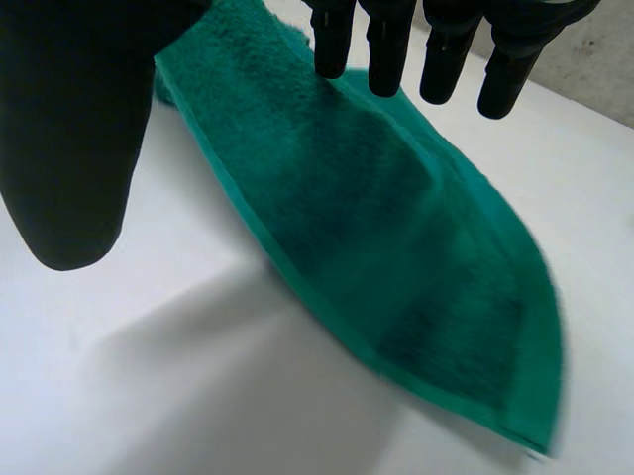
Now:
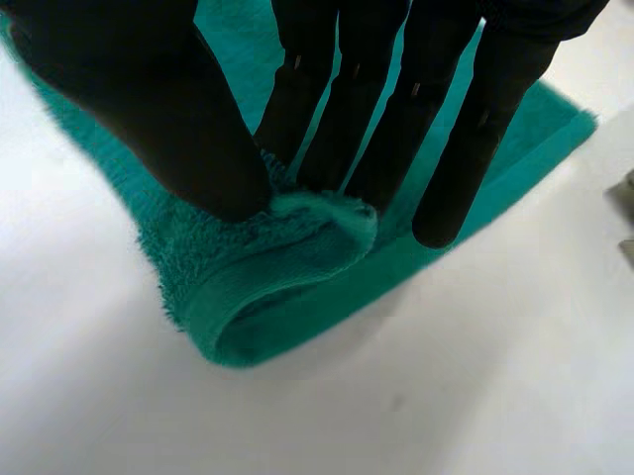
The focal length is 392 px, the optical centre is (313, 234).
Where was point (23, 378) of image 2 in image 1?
out of view
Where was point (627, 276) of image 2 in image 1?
out of view
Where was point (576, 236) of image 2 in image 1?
out of view
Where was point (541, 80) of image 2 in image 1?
[583, 181]
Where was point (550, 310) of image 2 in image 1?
out of view
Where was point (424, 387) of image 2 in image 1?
out of view
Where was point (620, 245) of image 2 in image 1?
out of view
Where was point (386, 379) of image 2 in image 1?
out of view
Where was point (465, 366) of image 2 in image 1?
out of view
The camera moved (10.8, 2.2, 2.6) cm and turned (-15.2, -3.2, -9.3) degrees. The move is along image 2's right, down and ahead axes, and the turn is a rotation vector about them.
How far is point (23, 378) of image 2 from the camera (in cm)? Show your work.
Match in image 1: out of view, so can't triangulate
Depth ~ 11.3 cm
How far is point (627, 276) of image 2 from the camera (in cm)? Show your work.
Match in image 1: out of view, so can't triangulate
Depth ~ 21.8 cm
